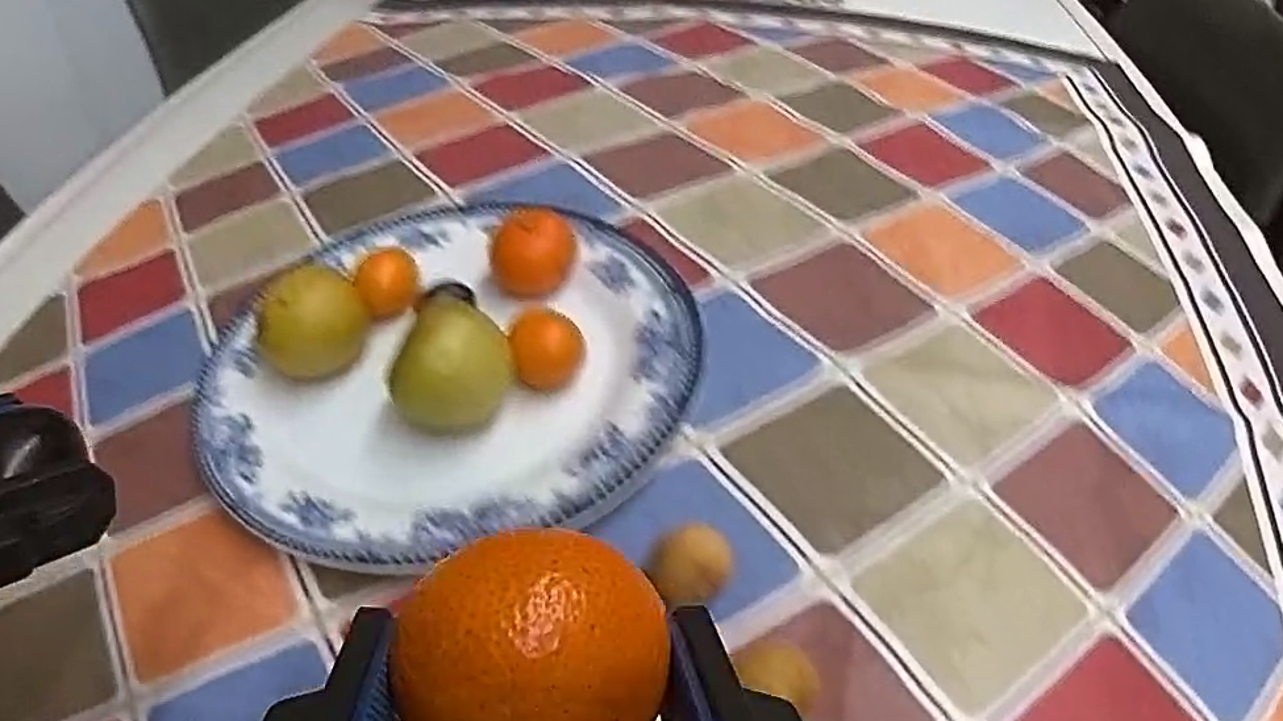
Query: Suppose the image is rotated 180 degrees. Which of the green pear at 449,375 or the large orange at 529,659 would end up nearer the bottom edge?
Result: the green pear
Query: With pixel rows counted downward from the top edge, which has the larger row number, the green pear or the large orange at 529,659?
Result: the large orange
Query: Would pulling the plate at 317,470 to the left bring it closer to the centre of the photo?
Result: no
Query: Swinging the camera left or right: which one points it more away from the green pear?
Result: right
